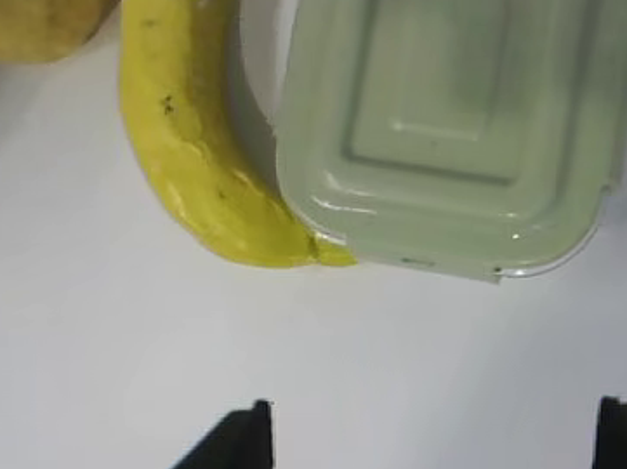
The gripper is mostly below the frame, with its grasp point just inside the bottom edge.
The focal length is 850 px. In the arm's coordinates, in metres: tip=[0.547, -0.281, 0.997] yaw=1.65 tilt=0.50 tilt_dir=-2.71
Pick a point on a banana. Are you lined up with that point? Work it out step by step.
Banana: at (198, 125)
Going straight down, the gripper lands at: (512, 373)
Error right in the image ~ -0.105 m
Error up in the image ~ 0.087 m
Image right, in the arm's axes = (cos(yaw), sin(yaw)) = (cos(1.65), sin(1.65)) = (-0.079, 0.997)
Image up, in the arm's axes = (-sin(yaw), cos(yaw)) = (-0.997, -0.079)
Move = error right * image right + error up * image up = -0.105 * (-0.079, 0.997) + 0.087 * (-0.997, -0.079) = (-0.078, -0.112) m
Goal = tip + move = (0.547, -0.281) + (-0.078, -0.112) = (0.469, -0.393) m
Length of the move = sqrt((-0.078)**2 + (-0.112)**2) = 0.136 m
Lined up (within 0.02 m)? 0.136 >= 0.02, so no
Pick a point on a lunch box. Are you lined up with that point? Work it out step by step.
Lunch box: at (468, 72)
Going straight down, the gripper lands at: (512, 373)
Error right in the image ~ -0.009 m
Error up in the image ~ 0.092 m
Image right, in the arm's axes = (cos(yaw), sin(yaw)) = (cos(1.65), sin(1.65)) = (-0.079, 0.997)
Image up, in the arm's axes = (-sin(yaw), cos(yaw)) = (-0.997, -0.079)
Move = error right * image right + error up * image up = -0.009 * (-0.079, 0.997) + 0.092 * (-0.997, -0.079) = (-0.091, -0.016) m
Goal = tip + move = (0.547, -0.281) + (-0.091, -0.016) = (0.456, -0.297) m
Length of the move = sqrt((-0.091)**2 + (-0.016)**2) = 0.092 m
Lined up (within 0.02 m)? 0.092 >= 0.02, so no
